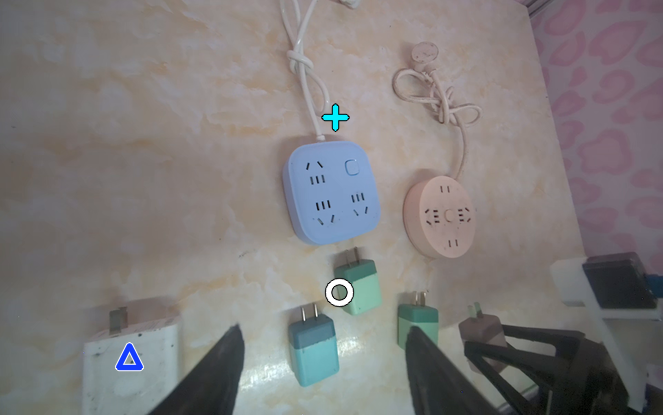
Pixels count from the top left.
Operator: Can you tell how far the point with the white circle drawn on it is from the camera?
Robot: 24.9 centimeters
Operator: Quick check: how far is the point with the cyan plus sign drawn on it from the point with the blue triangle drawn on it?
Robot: 28.3 centimeters
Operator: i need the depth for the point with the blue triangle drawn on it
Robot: 15.8 centimeters
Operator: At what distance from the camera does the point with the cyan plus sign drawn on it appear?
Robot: 29.2 centimeters
